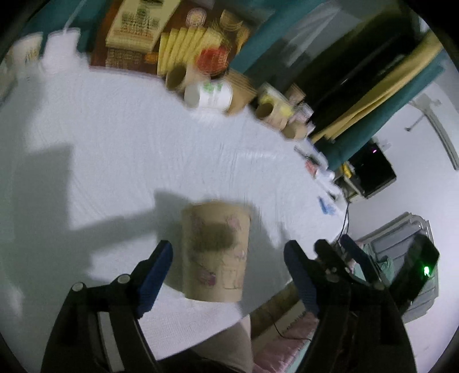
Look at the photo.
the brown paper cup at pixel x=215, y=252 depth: 13.8 cm
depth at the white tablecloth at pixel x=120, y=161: 18.7 cm
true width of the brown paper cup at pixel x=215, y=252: 6.1 cm
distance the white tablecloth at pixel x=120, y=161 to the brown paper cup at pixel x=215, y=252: 15.9 cm
